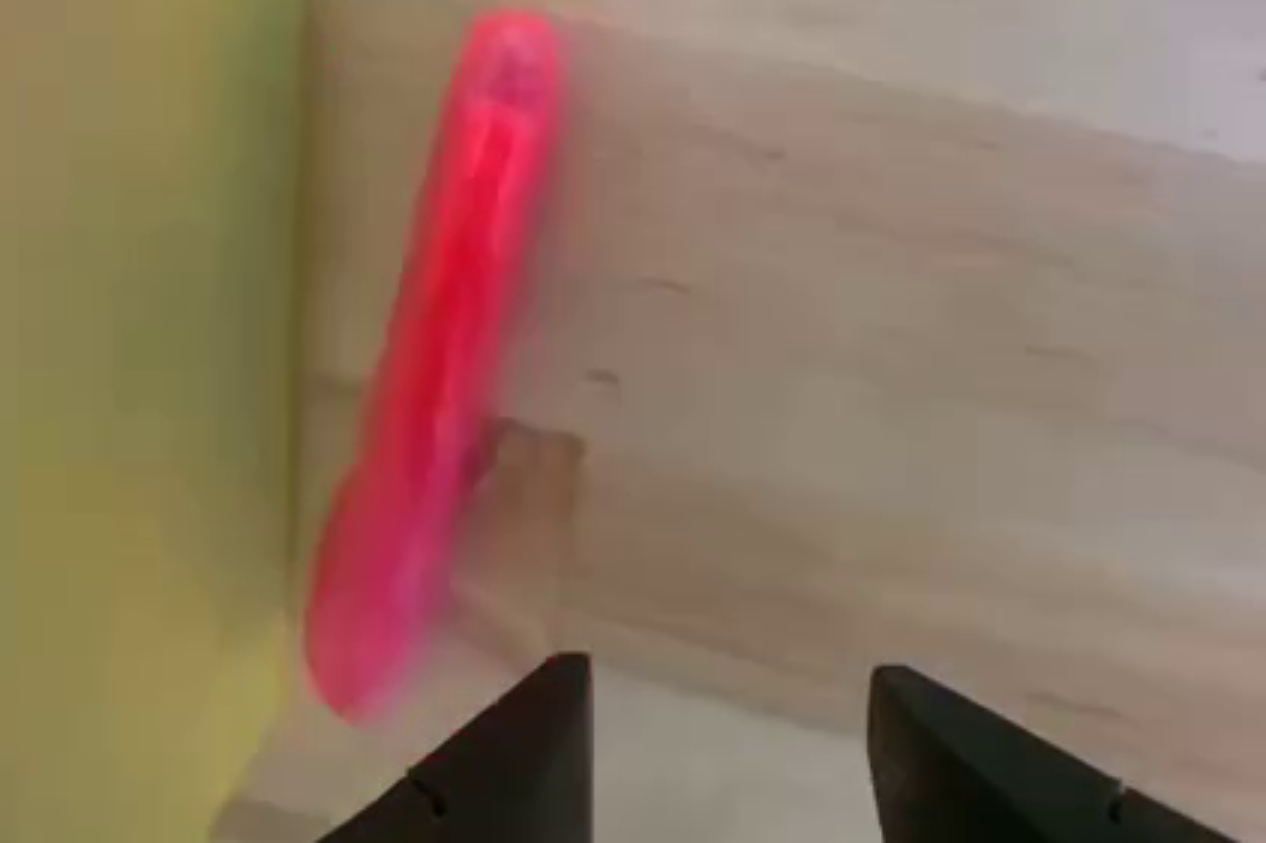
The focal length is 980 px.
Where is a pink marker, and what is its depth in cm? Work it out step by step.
Location: (406, 490)
Edge pixels: (385, 350), (492, 379)
Apparent size = sqrt((492 - 385)^2 + (379 - 350)^2) = 111 px
Real size ≈ 1.3 cm
Distance from the camera = focal length * real size / apparent size = 980 * 1.3 / 111 = 11.5 cm
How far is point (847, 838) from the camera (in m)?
0.140
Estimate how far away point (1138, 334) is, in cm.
9.8
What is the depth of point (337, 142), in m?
0.104
